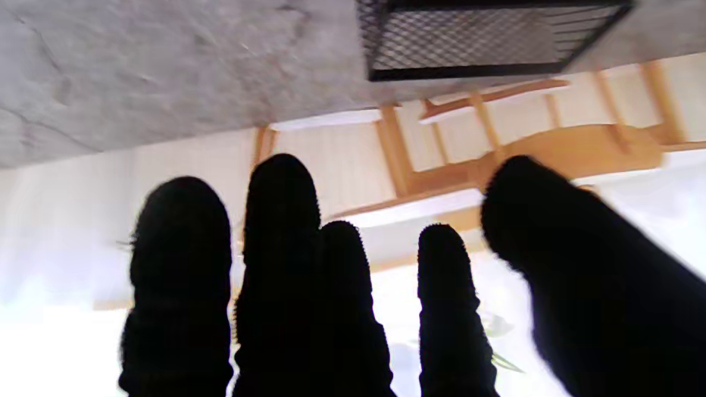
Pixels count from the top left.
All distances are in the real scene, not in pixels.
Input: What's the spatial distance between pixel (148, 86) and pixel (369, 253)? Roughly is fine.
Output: around 252 mm
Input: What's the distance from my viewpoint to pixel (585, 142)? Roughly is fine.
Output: around 420 mm
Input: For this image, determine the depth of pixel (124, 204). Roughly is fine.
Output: around 430 mm
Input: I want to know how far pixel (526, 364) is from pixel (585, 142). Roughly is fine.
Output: around 235 mm
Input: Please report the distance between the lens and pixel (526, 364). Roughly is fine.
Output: around 337 mm
